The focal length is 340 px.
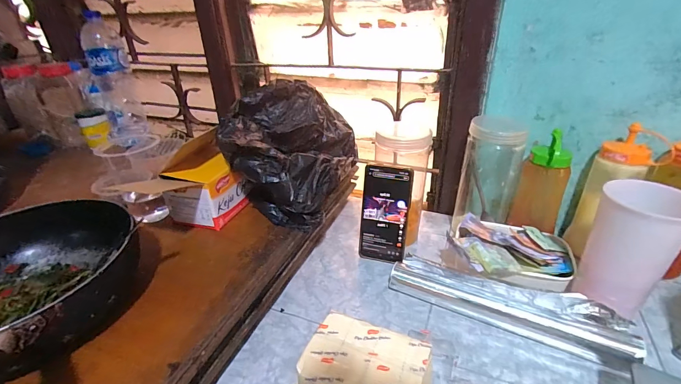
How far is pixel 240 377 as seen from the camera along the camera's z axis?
1.325ft

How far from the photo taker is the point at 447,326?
18.09 inches

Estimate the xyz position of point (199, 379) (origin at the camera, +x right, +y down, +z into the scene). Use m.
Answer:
(-0.153, 0.203, 0.364)

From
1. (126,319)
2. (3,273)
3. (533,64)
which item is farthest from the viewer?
(533,64)

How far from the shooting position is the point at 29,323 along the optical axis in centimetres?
29.6

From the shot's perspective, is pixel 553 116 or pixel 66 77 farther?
pixel 66 77

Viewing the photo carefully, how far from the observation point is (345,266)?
57.3cm

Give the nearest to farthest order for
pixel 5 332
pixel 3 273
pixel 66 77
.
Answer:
pixel 5 332
pixel 3 273
pixel 66 77

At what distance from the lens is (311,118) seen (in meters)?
0.60

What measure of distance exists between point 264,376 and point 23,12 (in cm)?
112.8

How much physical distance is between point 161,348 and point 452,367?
0.33m

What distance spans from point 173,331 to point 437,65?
627 millimetres

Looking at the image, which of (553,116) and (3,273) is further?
(553,116)

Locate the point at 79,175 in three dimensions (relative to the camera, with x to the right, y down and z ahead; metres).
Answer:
(-0.570, -0.035, 0.732)

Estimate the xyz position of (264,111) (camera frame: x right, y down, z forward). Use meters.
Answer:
(-0.133, -0.140, 0.586)

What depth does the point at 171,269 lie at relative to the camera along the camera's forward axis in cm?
46.1

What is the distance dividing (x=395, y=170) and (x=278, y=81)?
26.3cm

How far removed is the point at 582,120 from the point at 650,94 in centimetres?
8.5

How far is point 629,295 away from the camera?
0.41 metres

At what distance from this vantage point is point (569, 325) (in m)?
0.42

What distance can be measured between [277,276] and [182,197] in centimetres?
19.7

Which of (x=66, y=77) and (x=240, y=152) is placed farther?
(x=66, y=77)

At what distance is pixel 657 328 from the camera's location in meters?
0.45
